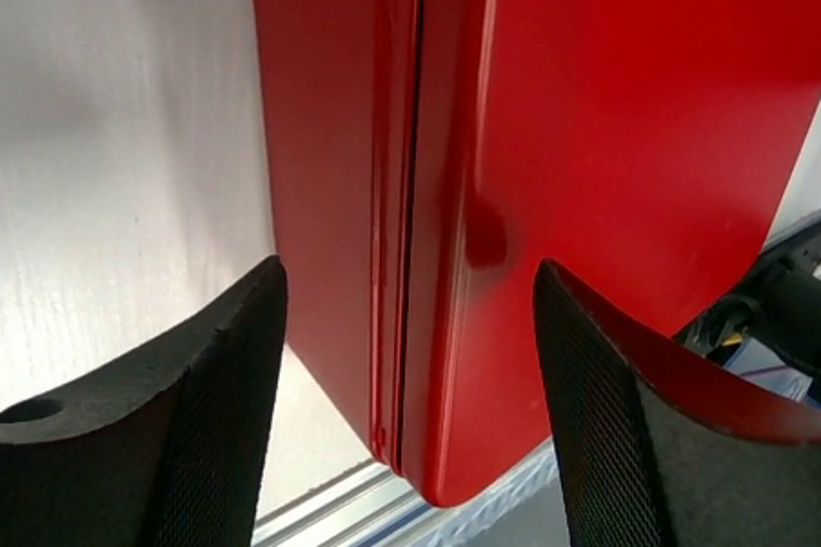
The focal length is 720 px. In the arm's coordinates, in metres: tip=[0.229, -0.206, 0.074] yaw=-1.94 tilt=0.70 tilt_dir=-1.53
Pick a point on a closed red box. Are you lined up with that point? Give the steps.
Closed red box: pixel (642, 71)
Going straight down, the gripper lands at: (408, 271)
Gap right in the image ~ 0.054 m
Gap up in the image ~ 0.034 m
Image right, in the arm's axes = (cos(yaw), sin(yaw)) = (cos(-1.94), sin(-1.94)) = (-0.361, -0.933)
Image up, in the arm's axes = (-sin(yaw), cos(yaw)) = (0.933, -0.361)
Move = gap right * image right + gap up * image up = 0.054 * (-0.361, -0.933) + 0.034 * (0.933, -0.361) = (0.012, -0.063) m
Target = tip + move = (0.229, -0.206) + (0.012, -0.063) = (0.241, -0.269) m
Length of the move = sqrt(0.012**2 + (-0.063)**2) = 0.064 m
Lined up (within 0.02 m)? 0.064 >= 0.02, so no
